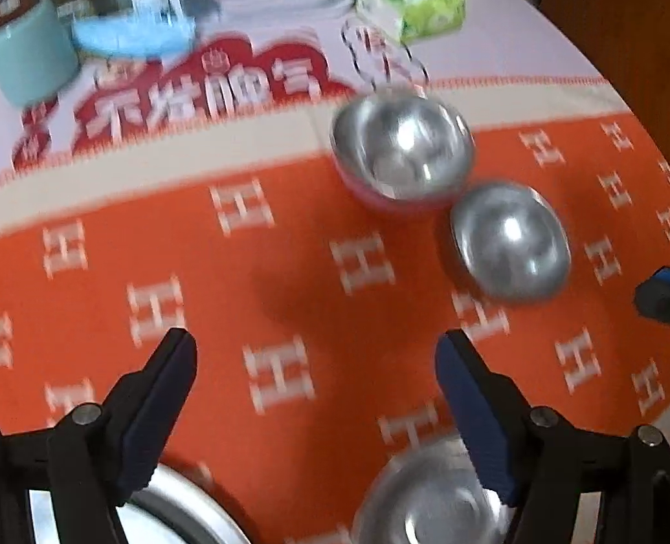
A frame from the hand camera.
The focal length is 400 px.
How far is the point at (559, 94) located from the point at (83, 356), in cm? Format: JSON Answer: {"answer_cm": 65.0}
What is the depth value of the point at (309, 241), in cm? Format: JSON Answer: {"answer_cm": 33.8}
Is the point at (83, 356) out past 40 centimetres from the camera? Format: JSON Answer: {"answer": false}
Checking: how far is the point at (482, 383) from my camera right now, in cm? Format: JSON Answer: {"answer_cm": 9.2}
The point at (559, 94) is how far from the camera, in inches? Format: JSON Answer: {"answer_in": 18.4}
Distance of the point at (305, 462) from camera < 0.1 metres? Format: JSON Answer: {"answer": false}
